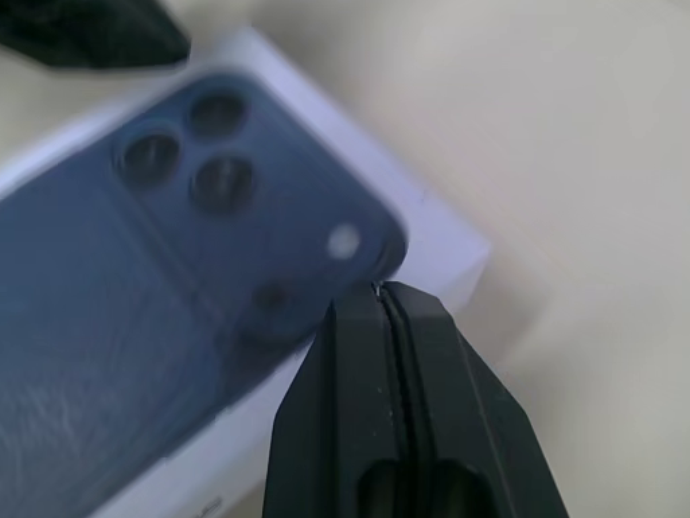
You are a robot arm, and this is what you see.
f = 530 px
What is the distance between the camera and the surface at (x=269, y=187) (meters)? In camera coordinates, the surface at (x=269, y=187) has a depth of 0.116 meters.
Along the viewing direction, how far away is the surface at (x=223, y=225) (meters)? The scene depth at the surface at (x=223, y=225) is 0.117 meters.
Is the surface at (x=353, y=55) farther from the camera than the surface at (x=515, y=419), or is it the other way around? Of the surface at (x=353, y=55) and the surface at (x=515, y=419), the one farther from the camera is the surface at (x=353, y=55).
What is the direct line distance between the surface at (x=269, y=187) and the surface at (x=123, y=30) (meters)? In the real scene, the surface at (x=269, y=187) and the surface at (x=123, y=30) are separated by 0.055 meters, point to point.
